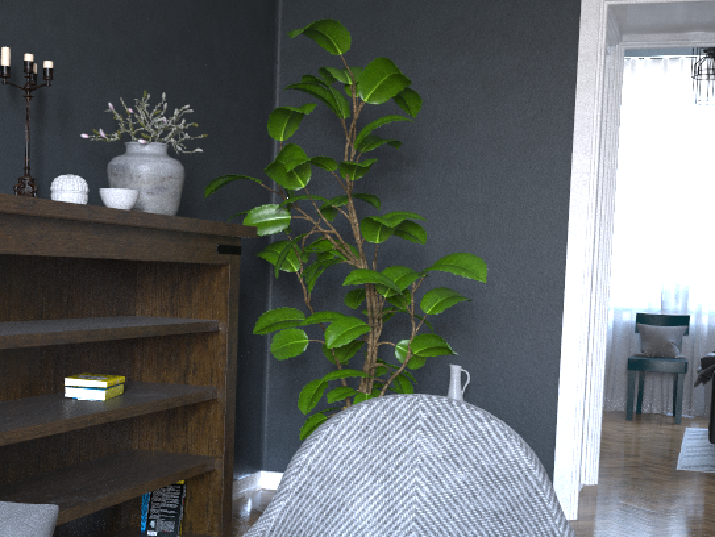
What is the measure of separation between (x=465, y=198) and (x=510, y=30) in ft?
2.39

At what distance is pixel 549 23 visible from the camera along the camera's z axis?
16.7ft

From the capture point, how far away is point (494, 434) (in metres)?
2.01

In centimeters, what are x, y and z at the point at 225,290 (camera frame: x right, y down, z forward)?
(-44, 7, 394)

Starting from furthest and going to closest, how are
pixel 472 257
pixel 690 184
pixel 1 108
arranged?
1. pixel 690 184
2. pixel 472 257
3. pixel 1 108

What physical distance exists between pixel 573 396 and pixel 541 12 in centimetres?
163

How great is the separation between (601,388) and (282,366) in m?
1.66

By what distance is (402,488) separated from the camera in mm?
2034

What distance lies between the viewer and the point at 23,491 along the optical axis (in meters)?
3.23

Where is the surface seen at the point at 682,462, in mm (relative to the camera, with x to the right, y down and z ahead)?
(1880, 1125, 6767)

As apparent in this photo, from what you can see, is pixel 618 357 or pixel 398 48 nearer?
pixel 398 48

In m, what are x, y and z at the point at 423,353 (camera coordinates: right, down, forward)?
(0.23, 0.30, 4.08)

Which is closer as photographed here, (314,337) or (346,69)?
(346,69)

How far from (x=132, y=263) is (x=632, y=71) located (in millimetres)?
6273

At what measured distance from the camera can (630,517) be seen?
16.7 ft

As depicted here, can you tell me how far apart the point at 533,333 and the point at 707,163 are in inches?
185

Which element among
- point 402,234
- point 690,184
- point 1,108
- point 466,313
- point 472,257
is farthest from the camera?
point 690,184

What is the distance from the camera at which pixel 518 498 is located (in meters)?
1.96

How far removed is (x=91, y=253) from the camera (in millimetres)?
3048

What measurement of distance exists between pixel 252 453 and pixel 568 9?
7.79 feet

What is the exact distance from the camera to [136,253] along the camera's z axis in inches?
129

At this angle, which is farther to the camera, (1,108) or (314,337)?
(314,337)

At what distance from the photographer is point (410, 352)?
4098mm
